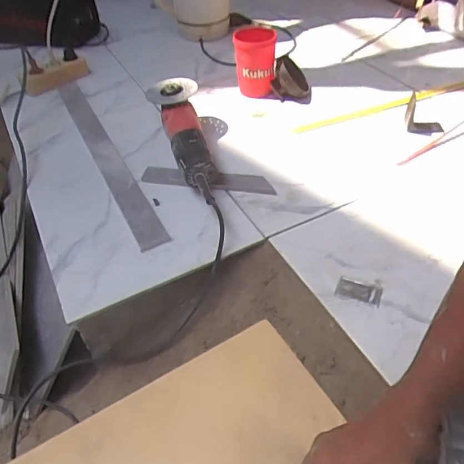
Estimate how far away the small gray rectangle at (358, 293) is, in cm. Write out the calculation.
Edge pixels: (336, 285), (381, 297)
Actual size ≈ 6.1 cm
Size in pixels = √((381 - 336)² + (297 - 285)²) = 47 px
Focal length ≈ 440 px
Depth = focal length · actual size / size in pixels = 440 · 6.1 / 47 = 57.1 cm
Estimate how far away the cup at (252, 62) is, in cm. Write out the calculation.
Edge pixels: (254, 26), (254, 98)
Actual size ≈ 15.4 cm
Size in pixels = 98 - 26 = 72 px
Depth = focal length · actual size / size in pixels = 440 · 15.4 / 72 = 94.1 cm
